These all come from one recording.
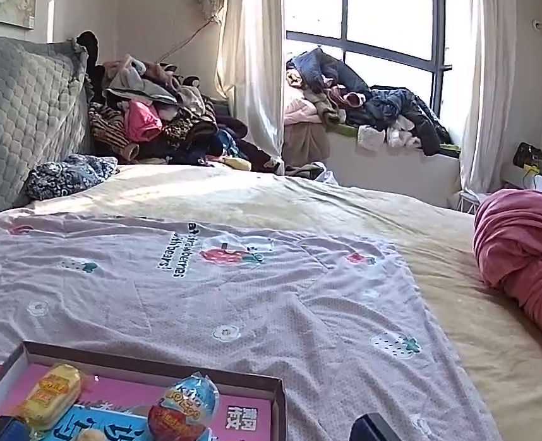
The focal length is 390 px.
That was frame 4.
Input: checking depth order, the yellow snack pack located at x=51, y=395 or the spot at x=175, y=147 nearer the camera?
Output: the yellow snack pack located at x=51, y=395
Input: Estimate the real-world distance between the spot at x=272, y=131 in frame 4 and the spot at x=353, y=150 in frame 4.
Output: approximately 0.65 metres
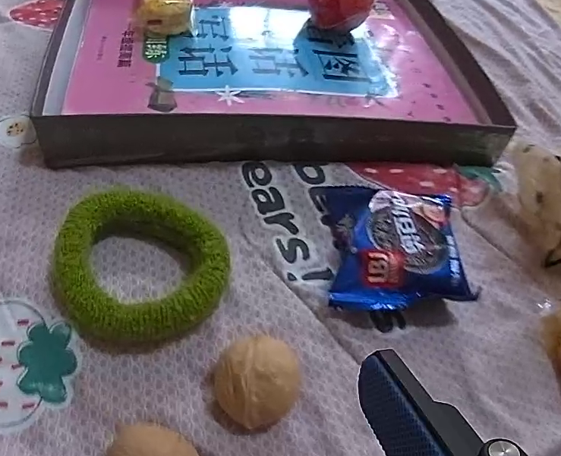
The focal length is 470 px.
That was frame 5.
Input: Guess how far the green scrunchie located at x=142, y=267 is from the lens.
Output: approximately 0.21 metres
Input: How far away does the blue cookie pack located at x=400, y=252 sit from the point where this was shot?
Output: approximately 0.21 metres
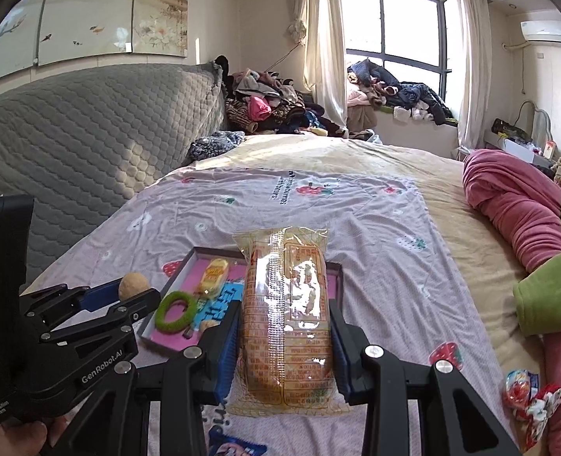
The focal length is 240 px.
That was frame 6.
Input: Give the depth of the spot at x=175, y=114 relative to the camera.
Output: approximately 1.09 metres
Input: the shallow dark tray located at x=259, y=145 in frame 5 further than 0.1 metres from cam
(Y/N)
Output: Y
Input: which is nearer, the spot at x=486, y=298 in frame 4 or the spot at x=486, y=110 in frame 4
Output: the spot at x=486, y=298 in frame 4
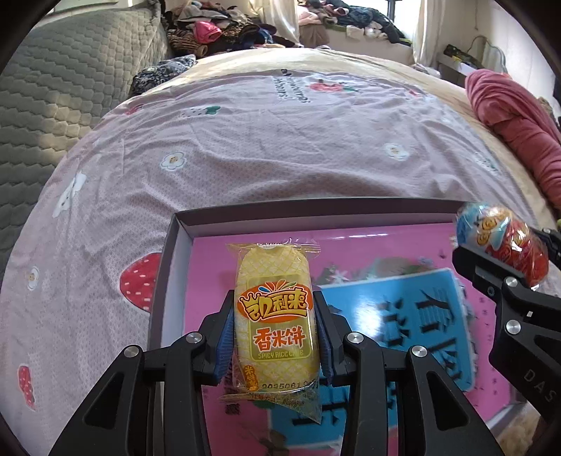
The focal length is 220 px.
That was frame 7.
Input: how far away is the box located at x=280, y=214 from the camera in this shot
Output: approximately 0.17 metres
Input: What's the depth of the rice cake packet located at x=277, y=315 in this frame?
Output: approximately 0.10 metres
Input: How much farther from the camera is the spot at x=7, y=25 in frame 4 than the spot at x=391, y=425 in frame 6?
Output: 1.18 metres
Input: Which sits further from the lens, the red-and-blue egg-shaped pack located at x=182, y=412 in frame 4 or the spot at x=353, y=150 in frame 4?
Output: the spot at x=353, y=150 in frame 4
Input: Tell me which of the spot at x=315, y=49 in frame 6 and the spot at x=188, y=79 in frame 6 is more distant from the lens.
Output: the spot at x=315, y=49 in frame 6
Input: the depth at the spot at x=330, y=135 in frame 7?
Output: approximately 0.24 metres
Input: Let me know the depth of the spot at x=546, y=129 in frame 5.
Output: approximately 0.34 metres
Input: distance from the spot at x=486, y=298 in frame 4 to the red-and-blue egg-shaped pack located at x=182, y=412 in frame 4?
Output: approximately 0.70 metres
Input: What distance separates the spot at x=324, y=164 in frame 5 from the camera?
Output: approximately 0.28 metres
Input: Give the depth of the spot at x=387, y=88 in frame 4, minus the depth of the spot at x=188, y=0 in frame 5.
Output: 2.68 metres
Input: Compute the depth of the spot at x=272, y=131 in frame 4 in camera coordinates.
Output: approximately 2.45 metres
